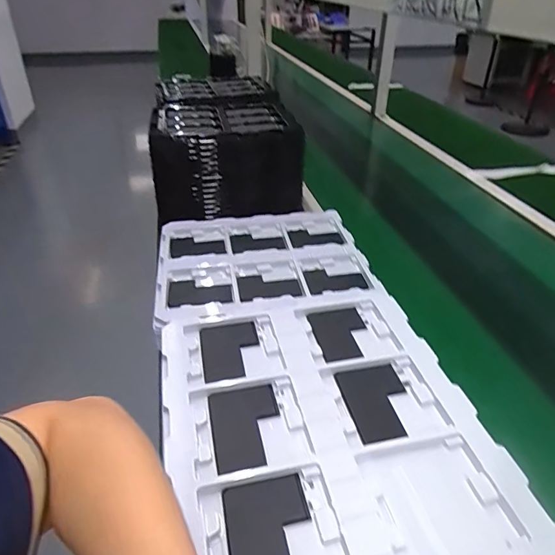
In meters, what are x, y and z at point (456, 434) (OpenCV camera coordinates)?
(0.157, 0.138, 0.394)

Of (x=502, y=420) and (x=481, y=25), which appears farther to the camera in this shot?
(x=502, y=420)

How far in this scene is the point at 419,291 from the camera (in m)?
1.100

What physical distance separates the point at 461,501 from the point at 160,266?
520 mm

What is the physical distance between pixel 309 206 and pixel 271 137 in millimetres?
151

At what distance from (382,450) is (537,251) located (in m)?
0.633

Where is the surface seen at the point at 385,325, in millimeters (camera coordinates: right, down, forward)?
(124, 55, 516)

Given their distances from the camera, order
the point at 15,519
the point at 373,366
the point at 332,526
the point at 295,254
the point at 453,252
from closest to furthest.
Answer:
the point at 15,519 < the point at 332,526 < the point at 373,366 < the point at 295,254 < the point at 453,252

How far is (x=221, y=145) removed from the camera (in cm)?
81.2

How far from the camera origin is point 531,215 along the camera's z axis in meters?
0.903

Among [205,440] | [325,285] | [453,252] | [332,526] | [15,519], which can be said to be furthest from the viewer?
[453,252]

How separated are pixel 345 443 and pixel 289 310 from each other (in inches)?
7.59

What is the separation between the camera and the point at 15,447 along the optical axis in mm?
279

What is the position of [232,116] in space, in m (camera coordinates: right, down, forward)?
(-0.091, -0.327, 0.915)

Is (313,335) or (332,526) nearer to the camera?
(332,526)

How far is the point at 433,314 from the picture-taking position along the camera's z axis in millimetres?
1045

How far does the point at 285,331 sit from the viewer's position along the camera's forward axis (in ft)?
1.680

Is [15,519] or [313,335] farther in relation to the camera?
[313,335]

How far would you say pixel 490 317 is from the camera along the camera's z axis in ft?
2.938

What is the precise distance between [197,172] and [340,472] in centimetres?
61.4

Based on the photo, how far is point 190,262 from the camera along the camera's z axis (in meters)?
0.706

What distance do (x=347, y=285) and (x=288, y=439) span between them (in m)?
0.304

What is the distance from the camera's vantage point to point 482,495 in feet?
1.155
